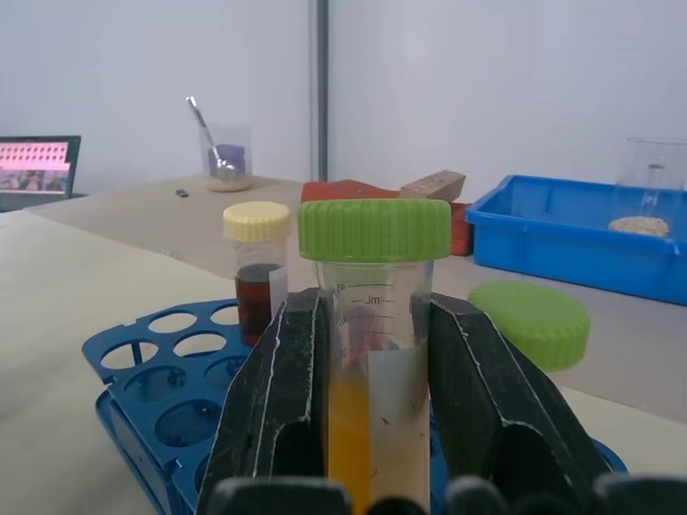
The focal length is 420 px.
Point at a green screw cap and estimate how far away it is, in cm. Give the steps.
Pixel: (544, 322)
Edges: (503, 282), (582, 356)
Apparent span = sqrt((582 - 503)**2 + (356 - 282)**2) = 108 px
Physical span ~ 3.5 cm
Distance from the camera = focal length * physical span / apparent span = 420 * 3.5 / 108 = 13.6 cm
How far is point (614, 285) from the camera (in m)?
0.390
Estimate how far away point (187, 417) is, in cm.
18.1
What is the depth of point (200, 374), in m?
0.203
